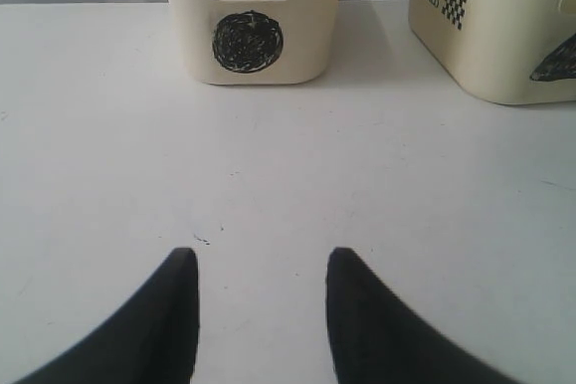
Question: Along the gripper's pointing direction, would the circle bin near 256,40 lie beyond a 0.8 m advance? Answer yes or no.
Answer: No

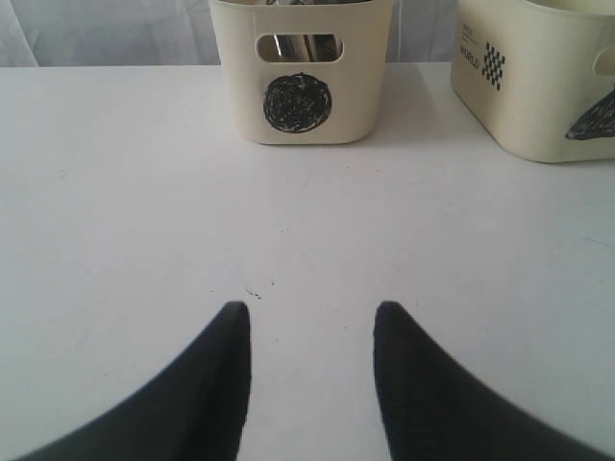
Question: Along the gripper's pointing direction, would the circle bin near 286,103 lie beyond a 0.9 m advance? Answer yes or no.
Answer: No

